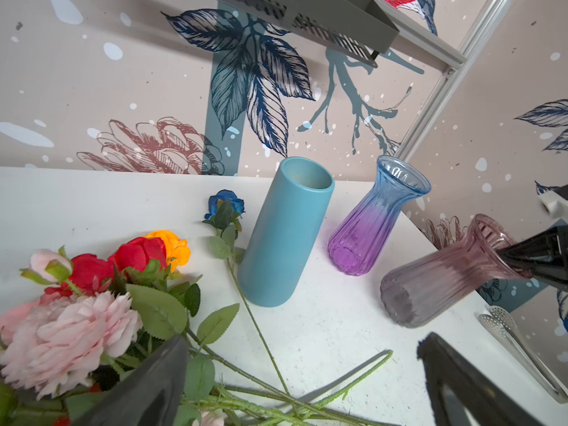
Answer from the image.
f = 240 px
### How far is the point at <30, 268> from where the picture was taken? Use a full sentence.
Seen from the camera, the point at <30, 268> lies at a depth of 22.8 centimetres.

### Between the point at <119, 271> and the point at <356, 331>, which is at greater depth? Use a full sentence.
Between the point at <119, 271> and the point at <356, 331>, the object deeper in the scene is the point at <356, 331>.

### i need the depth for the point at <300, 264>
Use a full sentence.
The point at <300, 264> is at a depth of 34.0 centimetres.

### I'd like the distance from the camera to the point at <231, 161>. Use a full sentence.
From the lens, the point at <231, 161> is about 61.0 centimetres away.

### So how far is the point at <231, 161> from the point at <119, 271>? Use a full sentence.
Measured in 3D, the distance from the point at <231, 161> to the point at <119, 271> is 36.4 centimetres.

